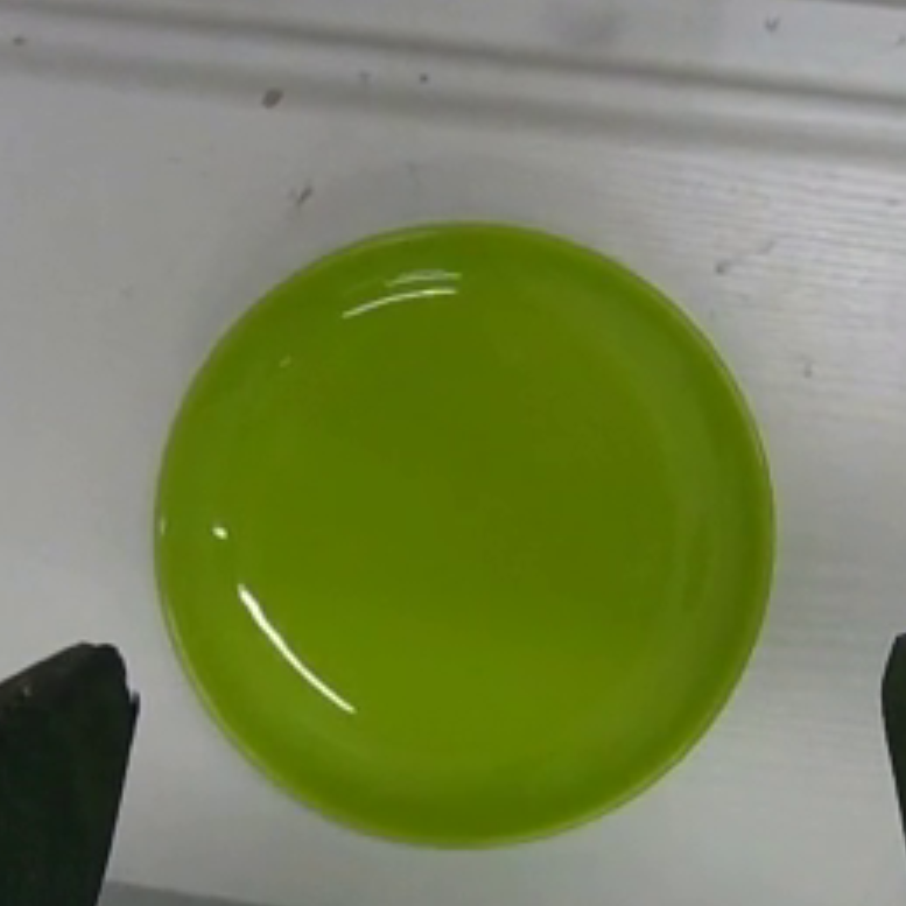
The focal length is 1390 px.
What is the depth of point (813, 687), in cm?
34.5
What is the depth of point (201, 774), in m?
0.354
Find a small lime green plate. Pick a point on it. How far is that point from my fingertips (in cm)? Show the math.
Where the fingertips would meet: pixel (504, 668), depth ≈ 14.9 cm
Small lime green plate: pixel (466, 533), depth ≈ 34.3 cm
Ahead = object depth - fingertip depth = 34.3 - 14.9 = 19.4 cm
Right of the fingertips ≈ -1.6 cm
Down from the fingertips ≈ -0.8 cm
Total distance = √(ahead² + right² + down²) = √(19.4² + (-1.6)² + (-0.8)²) = 19.5 cm
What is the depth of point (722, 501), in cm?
33.7
